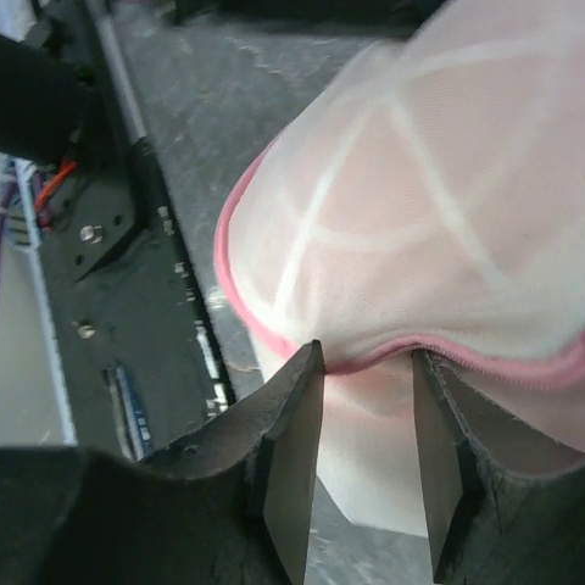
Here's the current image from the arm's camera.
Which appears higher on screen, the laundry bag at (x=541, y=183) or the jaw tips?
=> the laundry bag at (x=541, y=183)
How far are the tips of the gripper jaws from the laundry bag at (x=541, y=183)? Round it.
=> 6 cm
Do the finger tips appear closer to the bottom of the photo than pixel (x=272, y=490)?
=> no
